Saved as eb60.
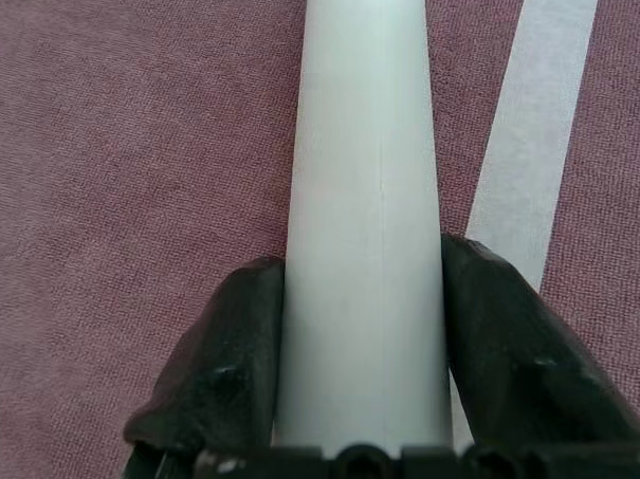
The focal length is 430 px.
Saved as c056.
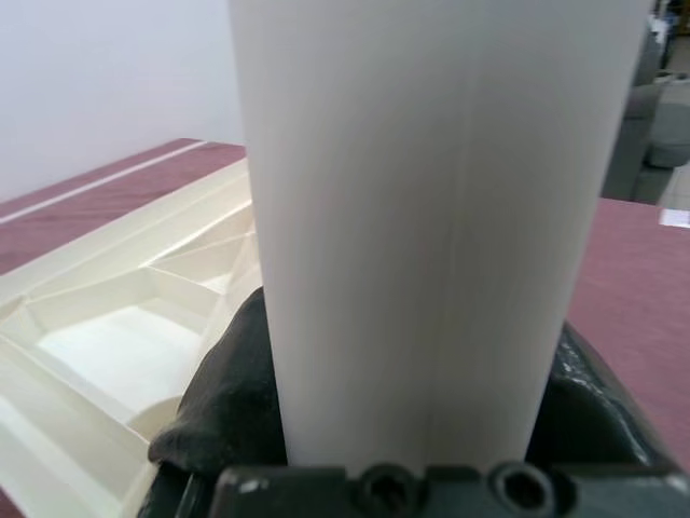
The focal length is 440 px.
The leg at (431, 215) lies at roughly 5.6 cm from the camera.
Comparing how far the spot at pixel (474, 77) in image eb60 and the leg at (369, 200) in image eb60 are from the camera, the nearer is the leg at (369, 200) in image eb60.
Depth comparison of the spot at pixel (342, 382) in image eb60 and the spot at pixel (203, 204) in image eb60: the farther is the spot at pixel (203, 204) in image eb60.
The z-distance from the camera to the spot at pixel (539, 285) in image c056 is 6.2 cm.
